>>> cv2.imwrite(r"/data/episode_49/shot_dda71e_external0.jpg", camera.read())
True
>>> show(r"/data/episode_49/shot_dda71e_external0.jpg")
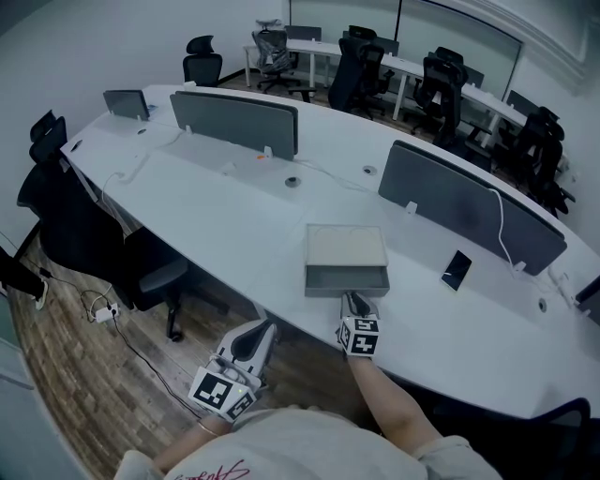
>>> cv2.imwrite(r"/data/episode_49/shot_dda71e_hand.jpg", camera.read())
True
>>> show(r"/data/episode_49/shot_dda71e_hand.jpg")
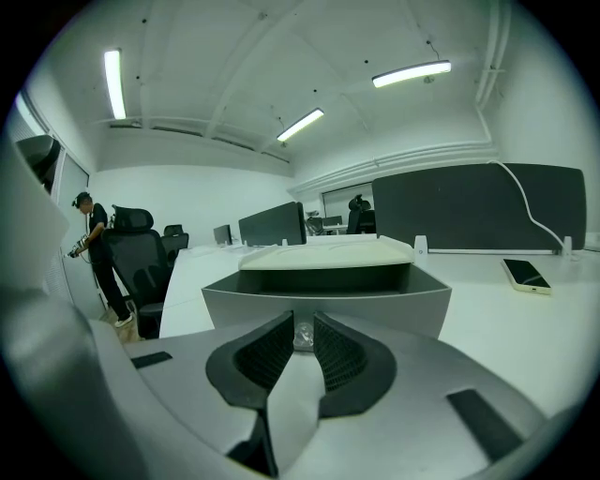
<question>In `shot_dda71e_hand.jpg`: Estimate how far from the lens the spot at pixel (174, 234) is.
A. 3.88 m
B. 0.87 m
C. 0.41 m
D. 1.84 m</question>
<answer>D.</answer>
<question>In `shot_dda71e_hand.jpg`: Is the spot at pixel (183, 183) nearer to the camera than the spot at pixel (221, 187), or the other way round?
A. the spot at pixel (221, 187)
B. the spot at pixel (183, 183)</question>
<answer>B.</answer>
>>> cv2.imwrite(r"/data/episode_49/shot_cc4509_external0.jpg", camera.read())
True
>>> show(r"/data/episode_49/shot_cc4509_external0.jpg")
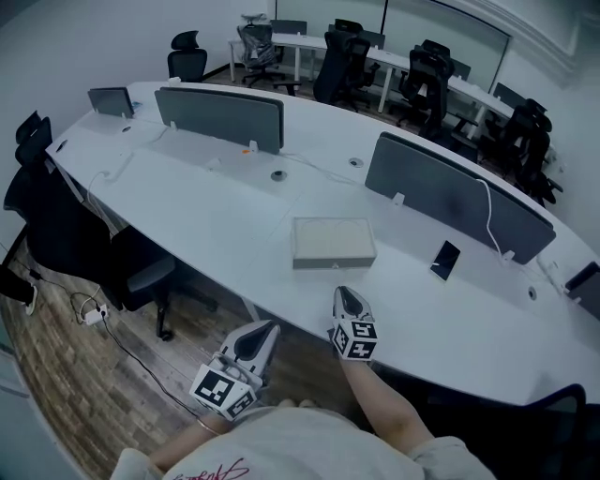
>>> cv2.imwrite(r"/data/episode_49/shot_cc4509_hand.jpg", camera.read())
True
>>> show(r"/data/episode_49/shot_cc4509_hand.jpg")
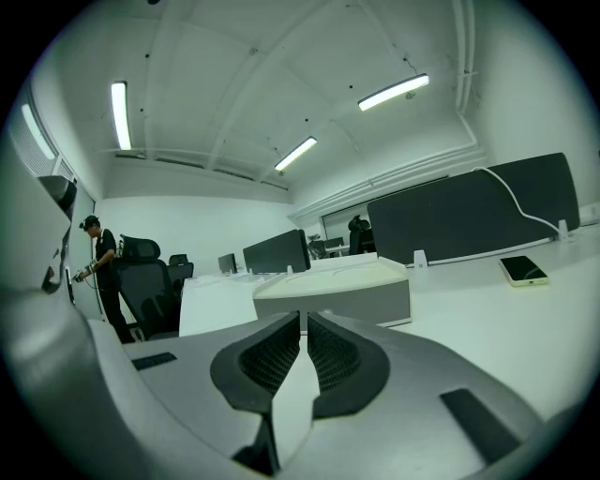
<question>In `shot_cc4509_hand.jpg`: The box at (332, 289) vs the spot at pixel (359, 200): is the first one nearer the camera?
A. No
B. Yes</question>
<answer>B.</answer>
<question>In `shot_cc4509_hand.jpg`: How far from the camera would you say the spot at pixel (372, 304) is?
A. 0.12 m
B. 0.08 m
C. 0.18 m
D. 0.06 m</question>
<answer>C.</answer>
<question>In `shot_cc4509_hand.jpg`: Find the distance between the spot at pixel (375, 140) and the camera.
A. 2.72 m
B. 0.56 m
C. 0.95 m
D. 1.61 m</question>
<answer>A.</answer>
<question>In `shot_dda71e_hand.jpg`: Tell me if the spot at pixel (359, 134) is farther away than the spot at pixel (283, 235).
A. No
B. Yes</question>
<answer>B.</answer>
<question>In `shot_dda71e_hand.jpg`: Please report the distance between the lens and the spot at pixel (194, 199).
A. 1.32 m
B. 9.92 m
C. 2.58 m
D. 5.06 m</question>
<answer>C.</answer>
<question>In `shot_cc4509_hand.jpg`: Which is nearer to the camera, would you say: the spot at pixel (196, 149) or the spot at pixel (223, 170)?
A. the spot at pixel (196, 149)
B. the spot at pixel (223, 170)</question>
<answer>A.</answer>
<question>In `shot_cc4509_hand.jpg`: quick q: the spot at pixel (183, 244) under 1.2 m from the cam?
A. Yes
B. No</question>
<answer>B.</answer>
